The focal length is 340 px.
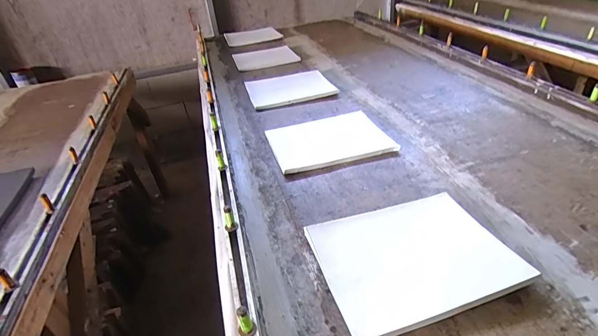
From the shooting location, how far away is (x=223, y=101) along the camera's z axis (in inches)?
44.77

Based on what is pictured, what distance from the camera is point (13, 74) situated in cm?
186.7

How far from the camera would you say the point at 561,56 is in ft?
4.188

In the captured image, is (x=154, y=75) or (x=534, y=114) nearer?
(x=534, y=114)

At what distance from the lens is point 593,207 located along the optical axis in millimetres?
592

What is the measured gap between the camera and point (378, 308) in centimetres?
45.6

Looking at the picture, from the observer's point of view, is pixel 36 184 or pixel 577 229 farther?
pixel 36 184

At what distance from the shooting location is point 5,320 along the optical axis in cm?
54.9

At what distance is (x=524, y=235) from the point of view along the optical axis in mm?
558

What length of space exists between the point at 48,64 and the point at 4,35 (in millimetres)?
240

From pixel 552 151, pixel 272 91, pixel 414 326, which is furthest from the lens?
pixel 272 91

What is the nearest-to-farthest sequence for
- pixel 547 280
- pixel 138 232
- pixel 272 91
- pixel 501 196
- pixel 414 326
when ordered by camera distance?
pixel 414 326 → pixel 547 280 → pixel 501 196 → pixel 272 91 → pixel 138 232

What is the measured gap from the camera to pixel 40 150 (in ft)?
3.520

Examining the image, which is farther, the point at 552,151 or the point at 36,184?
the point at 36,184

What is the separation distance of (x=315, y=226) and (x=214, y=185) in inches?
10.15

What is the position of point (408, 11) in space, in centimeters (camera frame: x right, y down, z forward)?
(71.3, -102.0, 224.2)

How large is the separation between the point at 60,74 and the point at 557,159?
8.157 ft

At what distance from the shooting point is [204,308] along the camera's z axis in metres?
1.775

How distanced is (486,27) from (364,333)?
5.398 ft

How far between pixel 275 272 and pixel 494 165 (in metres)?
0.506

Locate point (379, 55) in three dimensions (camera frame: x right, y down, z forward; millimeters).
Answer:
(334, -465, 1421)

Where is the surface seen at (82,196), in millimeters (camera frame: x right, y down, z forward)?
(-574, 75, 912)

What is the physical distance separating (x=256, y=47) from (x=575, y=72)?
1.274 metres
